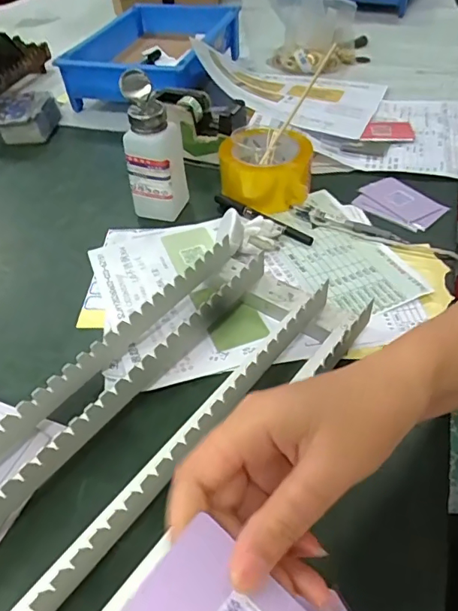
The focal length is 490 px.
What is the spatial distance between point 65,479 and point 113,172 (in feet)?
1.369

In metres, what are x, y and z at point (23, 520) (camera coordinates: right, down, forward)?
(-0.143, 0.150, 0.343)

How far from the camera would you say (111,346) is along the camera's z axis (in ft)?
1.307

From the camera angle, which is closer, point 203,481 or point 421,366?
point 203,481

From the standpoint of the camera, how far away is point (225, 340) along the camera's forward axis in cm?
44.6

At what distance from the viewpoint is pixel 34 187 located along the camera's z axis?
2.134 ft

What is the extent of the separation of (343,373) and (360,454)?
0.129ft

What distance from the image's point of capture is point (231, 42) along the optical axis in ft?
2.881

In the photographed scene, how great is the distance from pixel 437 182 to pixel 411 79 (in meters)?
0.301

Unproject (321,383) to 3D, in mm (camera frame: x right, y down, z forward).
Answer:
(44, 37, 230)

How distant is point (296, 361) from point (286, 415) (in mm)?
209

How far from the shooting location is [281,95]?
29.70 inches

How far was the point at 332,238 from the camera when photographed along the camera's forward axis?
533 millimetres

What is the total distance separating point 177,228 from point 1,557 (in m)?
0.358

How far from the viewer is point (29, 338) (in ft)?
1.521

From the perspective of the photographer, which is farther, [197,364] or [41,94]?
[41,94]

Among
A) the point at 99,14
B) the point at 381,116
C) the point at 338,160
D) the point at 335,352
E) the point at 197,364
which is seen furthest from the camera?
the point at 99,14

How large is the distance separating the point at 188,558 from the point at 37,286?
0.386 metres

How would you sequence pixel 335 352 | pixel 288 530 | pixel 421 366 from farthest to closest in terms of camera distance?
pixel 335 352 → pixel 421 366 → pixel 288 530

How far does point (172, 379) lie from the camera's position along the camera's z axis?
409 millimetres

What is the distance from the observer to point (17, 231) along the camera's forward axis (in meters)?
0.579

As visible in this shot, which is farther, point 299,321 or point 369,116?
point 369,116

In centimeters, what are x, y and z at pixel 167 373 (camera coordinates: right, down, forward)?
(-5.1, 5.7, 41.1)
